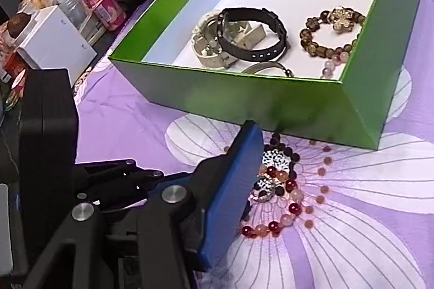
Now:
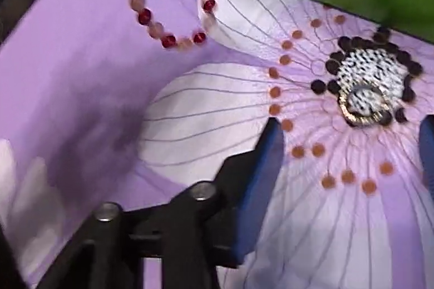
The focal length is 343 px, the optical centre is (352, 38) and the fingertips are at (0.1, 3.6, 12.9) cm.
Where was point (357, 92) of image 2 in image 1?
[263, 178]
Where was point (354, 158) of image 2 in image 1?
[265, 218]
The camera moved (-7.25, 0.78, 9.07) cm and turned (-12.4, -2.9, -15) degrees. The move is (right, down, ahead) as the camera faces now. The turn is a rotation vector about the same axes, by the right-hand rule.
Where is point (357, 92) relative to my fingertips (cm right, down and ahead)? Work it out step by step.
In image 1: (263, 178)
Lens distortion: too large to triangulate
Depth by eye ≈ 15.6 cm
Right of the camera = (x - centre x) × depth / focal length = (357 - 352) × 15.6 / 343 = 0.2 cm
Down from the camera = (y - centre y) × depth / focal length = (92 - 38) × 15.6 / 343 = 2.5 cm
From the fingertips = (right, down, depth) - fingertips = (0.2, 2.5, 15.6) - (0.1, 3.6, 12.9) = (0.1, -1.1, 2.7) cm
Between the fingers? no
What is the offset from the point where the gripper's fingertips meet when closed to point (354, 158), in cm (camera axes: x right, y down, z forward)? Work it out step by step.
In image 1: (265, 218)
Lens distortion: too large to triangulate
Depth by eye ≈ 13.7 cm
Right of the camera ≈ 0.1 cm
Down from the camera ≈ 5.0 cm
From the fingertips = (right, down, depth) - fingertips = (0.1, 5.0, 13.7) - (0.1, 3.6, 12.9) = (0.0, 1.4, 0.8) cm
Between the fingers? maybe
